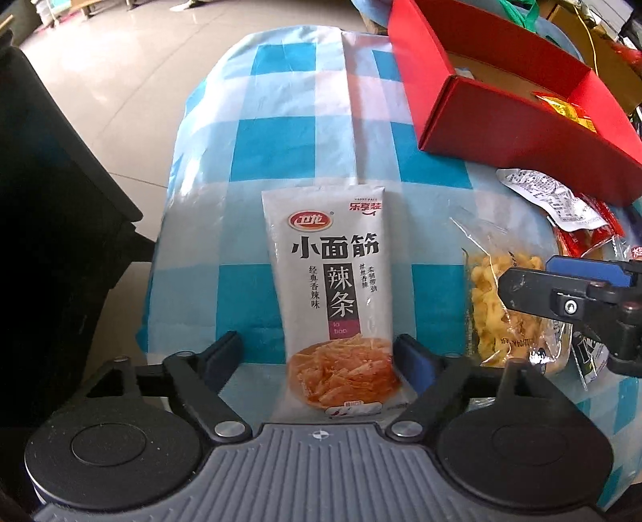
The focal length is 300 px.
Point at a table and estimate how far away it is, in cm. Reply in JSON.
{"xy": [297, 133], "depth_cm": 19.5}
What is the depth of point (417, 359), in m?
0.116
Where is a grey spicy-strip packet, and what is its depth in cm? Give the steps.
Position in the image: (329, 289)
Endpoints: (279, 305), (391, 296)
Apparent span = √((391 − 279)² + (305 − 296)²) = 112 px
Real span ≈ 6.0 cm
Distance from the camera = focal length × real span ÷ apparent span = 300 × 6.0 ÷ 112 = 16.1 cm
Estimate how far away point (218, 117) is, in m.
0.202
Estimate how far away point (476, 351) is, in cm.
16.1
